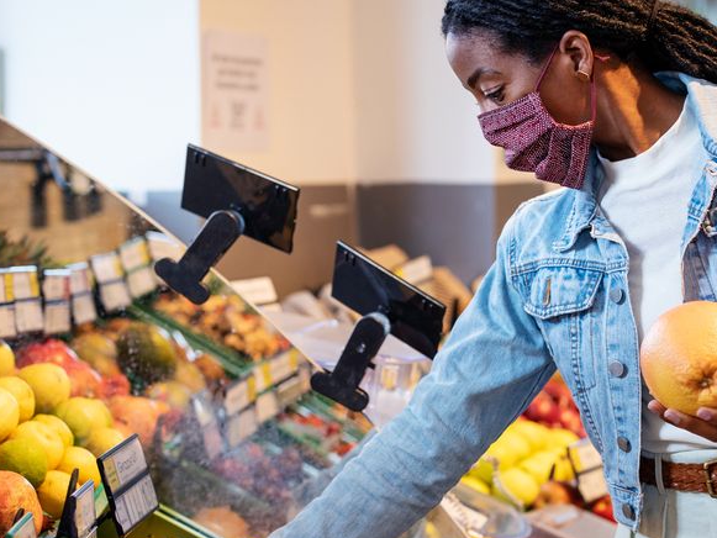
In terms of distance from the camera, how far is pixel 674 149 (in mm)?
2005

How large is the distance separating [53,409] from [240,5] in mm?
1955

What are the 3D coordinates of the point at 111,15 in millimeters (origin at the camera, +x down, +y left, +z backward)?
(-670, 650, -3974)

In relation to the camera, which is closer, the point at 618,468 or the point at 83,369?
the point at 618,468

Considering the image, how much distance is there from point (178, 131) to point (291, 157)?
0.50 meters

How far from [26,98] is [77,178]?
1.83 m

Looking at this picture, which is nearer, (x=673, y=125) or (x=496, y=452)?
(x=673, y=125)

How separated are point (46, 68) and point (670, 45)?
8.09 feet

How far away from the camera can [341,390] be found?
8.05 feet

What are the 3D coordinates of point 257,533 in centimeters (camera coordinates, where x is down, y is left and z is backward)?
(43, 16, -238)

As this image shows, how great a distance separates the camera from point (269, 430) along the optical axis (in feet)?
7.95

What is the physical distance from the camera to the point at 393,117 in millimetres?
4503

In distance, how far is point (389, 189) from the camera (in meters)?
4.54

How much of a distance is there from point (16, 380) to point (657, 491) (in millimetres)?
971

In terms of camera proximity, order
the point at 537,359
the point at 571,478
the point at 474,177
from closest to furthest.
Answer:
the point at 537,359, the point at 571,478, the point at 474,177

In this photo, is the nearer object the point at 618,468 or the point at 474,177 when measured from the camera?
the point at 618,468

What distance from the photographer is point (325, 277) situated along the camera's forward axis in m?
4.33

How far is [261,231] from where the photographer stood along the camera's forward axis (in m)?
2.44

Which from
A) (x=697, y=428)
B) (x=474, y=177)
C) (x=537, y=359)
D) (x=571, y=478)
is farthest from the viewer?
(x=474, y=177)

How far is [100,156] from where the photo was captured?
4.03 metres

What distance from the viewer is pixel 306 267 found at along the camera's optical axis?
168 inches

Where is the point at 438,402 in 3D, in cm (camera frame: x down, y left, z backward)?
(20, -12, -216)

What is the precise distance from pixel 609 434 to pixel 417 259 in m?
2.32
